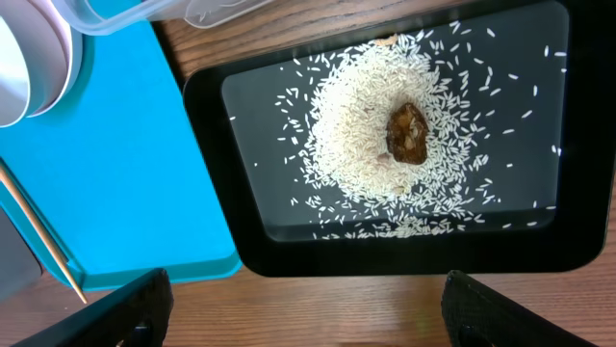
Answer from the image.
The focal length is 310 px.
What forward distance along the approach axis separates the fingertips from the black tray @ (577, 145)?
128 mm

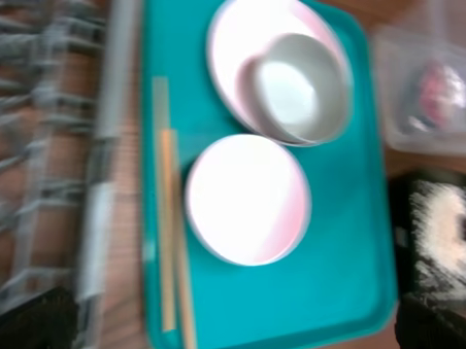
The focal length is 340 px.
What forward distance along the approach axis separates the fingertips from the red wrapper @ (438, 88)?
331 mm

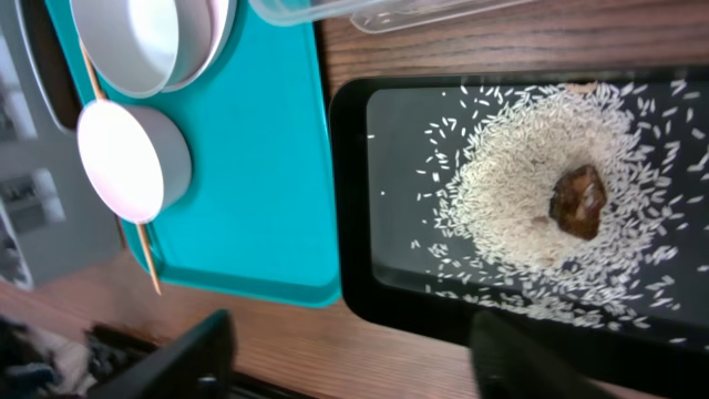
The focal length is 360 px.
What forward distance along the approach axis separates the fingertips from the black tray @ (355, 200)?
189 mm

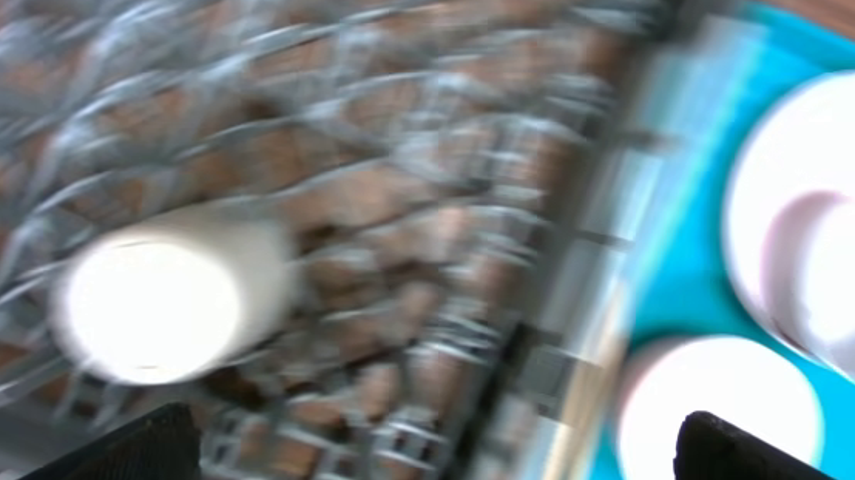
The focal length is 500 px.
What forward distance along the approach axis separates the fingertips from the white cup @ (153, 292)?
77 mm

